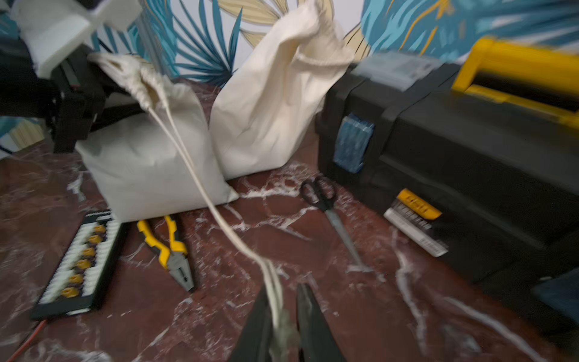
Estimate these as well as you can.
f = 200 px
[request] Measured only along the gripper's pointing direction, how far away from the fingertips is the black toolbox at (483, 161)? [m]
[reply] 0.125
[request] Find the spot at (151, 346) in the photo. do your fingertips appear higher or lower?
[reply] higher
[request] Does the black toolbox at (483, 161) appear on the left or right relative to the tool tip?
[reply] right
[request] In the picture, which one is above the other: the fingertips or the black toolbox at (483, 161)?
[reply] the black toolbox at (483, 161)
